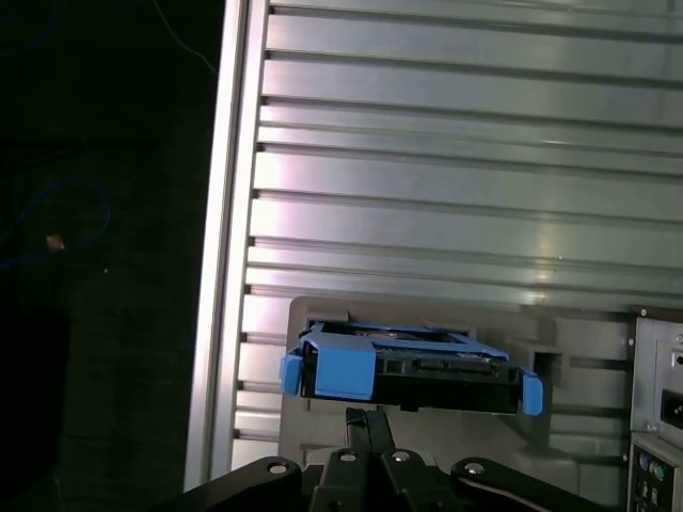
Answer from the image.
**Question:** Looking at this photo, what's the depth of the table @ (470, 161)? Answer in millimeters.
**Answer:** The camera is 353 mm from the table @ (470, 161).

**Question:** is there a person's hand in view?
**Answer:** No, there's no hand in view.

**Question:** Which is closer to where the photo was taken from, the point @ (406, 368) or the holder @ (320, 427)?
**Answer:** The closer one is the point @ (406, 368).

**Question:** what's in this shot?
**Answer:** A wrist-camera view of a black gripper in front of a blue and black drive-like part on a grey fixture, all on a slotted aluminum table with metal computer hardware at the right edge.

**Question:** what is distance of the case @ (657, 427) to the camera
Answer in millimeters.
**Answer:** Estimated at 324 mm.

**Question:** Measure the straight-line distance from the table @ (470, 161) to the holder @ (320, 427). Answer in millimeters.
**Answer:** roughly 249 mm

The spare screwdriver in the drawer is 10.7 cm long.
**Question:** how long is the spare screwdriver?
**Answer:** 10.7 cm

